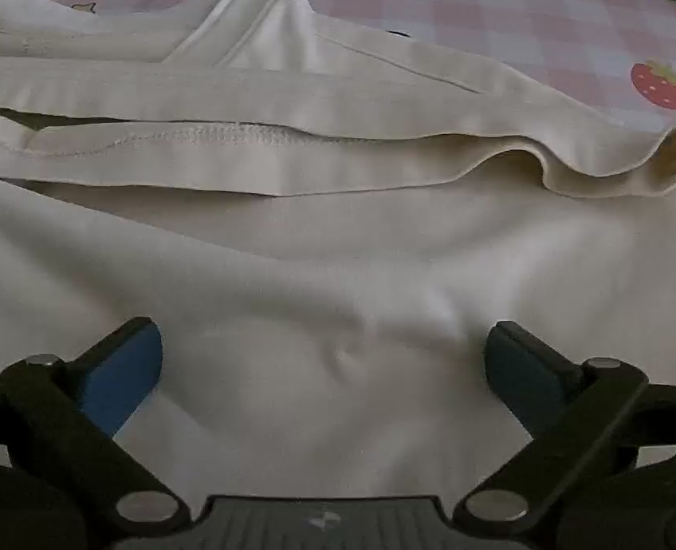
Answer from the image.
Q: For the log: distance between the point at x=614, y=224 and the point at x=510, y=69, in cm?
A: around 8.7 centimeters
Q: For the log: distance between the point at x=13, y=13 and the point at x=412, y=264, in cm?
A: around 25.5 centimeters
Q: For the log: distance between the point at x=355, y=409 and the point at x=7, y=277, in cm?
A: around 11.1 centimeters
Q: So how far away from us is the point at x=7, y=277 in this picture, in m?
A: around 0.163 meters
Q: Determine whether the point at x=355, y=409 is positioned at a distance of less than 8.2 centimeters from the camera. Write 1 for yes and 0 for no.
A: 0
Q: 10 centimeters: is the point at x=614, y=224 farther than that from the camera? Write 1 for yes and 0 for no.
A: 1
